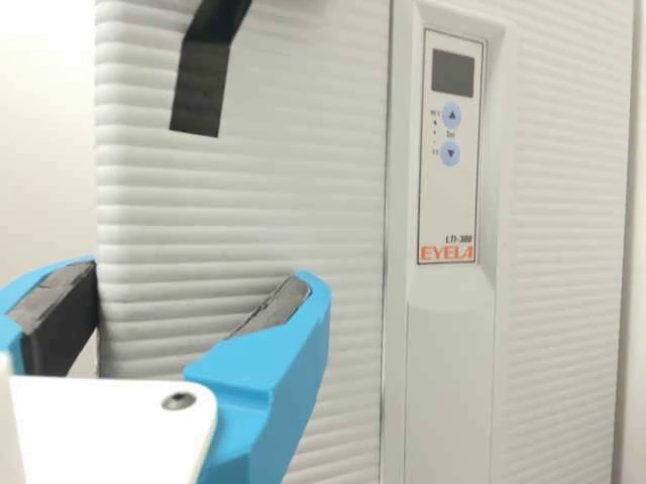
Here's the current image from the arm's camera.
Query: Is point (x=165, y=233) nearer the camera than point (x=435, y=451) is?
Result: Yes
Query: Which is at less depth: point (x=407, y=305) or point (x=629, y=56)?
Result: Point (x=407, y=305)
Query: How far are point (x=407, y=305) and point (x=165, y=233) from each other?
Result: About 10.6cm
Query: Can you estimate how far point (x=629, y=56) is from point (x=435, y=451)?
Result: About 22.1cm
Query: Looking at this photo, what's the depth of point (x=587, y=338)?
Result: About 24.0cm
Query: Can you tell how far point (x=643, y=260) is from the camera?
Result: About 25.0cm
